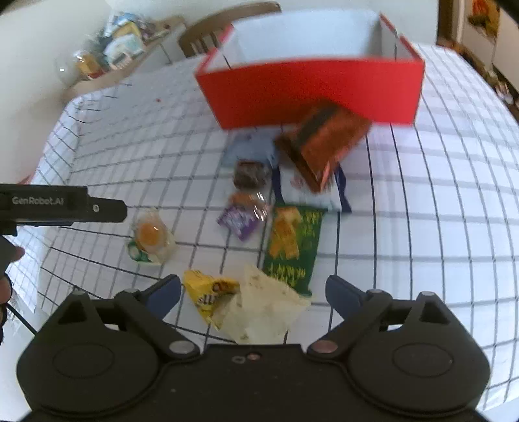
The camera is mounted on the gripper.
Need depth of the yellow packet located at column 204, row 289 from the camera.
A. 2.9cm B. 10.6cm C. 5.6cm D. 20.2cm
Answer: D
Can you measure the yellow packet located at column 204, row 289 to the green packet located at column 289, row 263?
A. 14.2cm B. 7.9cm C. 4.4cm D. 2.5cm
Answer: B
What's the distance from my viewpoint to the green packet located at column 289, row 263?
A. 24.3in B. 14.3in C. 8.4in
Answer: C
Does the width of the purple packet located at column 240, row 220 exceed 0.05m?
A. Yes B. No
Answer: B
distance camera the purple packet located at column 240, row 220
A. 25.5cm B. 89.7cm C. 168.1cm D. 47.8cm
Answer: A
